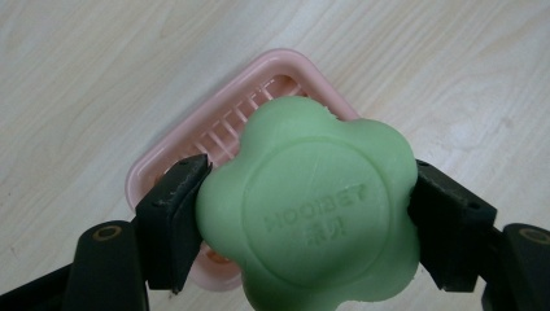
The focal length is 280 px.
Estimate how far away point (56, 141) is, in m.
0.178
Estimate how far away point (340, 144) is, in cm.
7.3
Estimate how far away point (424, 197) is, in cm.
7.9
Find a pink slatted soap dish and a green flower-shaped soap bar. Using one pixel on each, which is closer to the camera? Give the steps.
Pink slatted soap dish: pixel (213, 130), depth ≈ 16.4 cm
Green flower-shaped soap bar: pixel (310, 207), depth ≈ 7.3 cm
Depths: 7.3 < 16.4
Closer to the camera: green flower-shaped soap bar
